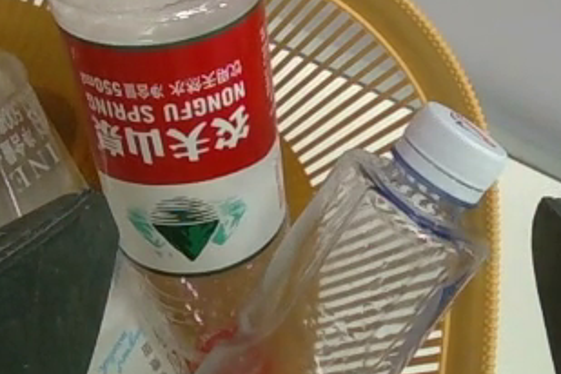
Q1. how wide the white cap is? Give it in m. A rough figure will do.
A1. 0.03 metres

Q2. Quick one: depth of the white cap?
A. 0.33 metres B. 0.48 metres C. 0.16 metres D. 0.23 metres
A2. D.

